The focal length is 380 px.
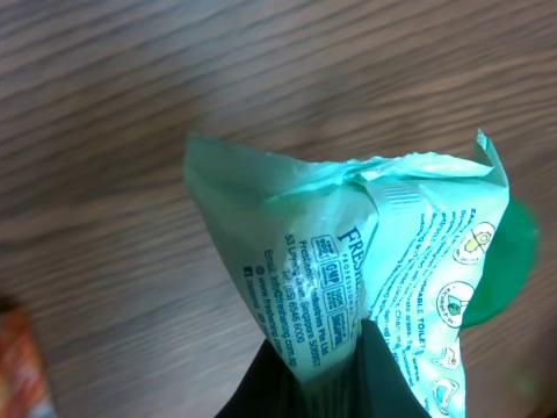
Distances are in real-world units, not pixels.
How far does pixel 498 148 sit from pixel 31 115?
26.8 cm

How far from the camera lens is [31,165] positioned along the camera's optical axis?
0.590 ft

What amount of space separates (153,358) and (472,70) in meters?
0.258

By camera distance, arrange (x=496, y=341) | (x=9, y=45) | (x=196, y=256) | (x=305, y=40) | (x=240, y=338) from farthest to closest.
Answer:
(x=496, y=341) → (x=240, y=338) → (x=196, y=256) → (x=305, y=40) → (x=9, y=45)

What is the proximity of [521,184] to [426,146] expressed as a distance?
0.092 m

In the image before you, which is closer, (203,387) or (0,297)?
(0,297)

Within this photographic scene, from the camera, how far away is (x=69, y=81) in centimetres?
17.3

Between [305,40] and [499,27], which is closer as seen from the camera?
[305,40]

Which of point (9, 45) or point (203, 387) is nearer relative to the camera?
point (9, 45)

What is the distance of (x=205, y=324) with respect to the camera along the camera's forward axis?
22.8cm

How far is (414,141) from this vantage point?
22.6cm

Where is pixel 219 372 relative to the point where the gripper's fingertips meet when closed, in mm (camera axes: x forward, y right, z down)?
(146, -44, 69)

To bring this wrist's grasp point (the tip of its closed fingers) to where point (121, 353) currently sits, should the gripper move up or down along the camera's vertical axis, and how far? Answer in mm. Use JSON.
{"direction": "down", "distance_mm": 48}

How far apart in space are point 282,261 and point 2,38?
0.552 ft

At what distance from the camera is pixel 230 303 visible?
0.748 feet

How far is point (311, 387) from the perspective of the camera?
6.7 cm

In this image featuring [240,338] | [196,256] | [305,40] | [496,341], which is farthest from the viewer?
[496,341]

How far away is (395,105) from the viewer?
0.707 ft

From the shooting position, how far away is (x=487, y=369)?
1.031 feet

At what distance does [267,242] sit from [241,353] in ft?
0.639

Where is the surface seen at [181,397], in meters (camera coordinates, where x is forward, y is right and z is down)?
(0.240, -0.060, 0.118)

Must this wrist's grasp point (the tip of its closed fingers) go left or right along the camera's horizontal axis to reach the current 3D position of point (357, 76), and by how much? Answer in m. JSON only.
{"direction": "right", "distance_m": 0.036}

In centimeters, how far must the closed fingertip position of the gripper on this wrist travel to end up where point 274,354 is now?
2.1

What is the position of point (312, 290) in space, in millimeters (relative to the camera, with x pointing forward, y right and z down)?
(67, 6, 14)

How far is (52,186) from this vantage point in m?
0.185

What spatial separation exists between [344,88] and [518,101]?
12.8 cm

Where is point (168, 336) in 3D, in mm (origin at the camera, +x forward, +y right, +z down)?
(224, -63, 74)
